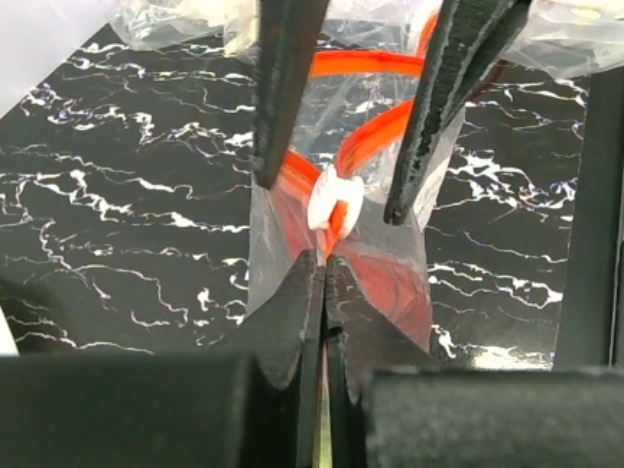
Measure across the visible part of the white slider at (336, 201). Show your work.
True span ≈ 1.4 cm
Edge pixels: (311, 193), (360, 210)
Span in the image = √((360 − 311)² + (210 − 193)²) = 52 px
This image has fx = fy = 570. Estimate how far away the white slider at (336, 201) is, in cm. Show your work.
Distance from the camera = focal length × true span / span in the image = 570 × 1.4 / 52 = 15.3 cm
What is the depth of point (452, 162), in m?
0.56
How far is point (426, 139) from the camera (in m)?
0.12
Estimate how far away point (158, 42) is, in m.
0.79
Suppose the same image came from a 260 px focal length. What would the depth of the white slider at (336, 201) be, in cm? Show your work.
Distance from the camera = focal length × true span / span in the image = 260 × 1.4 / 52 = 7.0 cm
